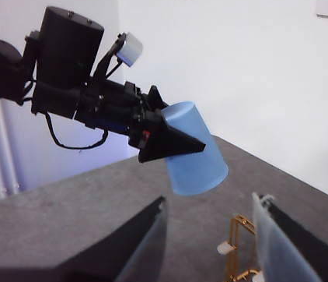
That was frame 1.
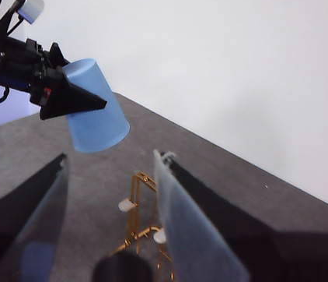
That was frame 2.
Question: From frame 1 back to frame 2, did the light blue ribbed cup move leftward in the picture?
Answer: Yes

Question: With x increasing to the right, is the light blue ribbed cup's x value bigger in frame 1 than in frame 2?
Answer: Yes

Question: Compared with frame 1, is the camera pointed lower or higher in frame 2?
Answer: Lower

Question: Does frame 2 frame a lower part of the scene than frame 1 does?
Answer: Yes

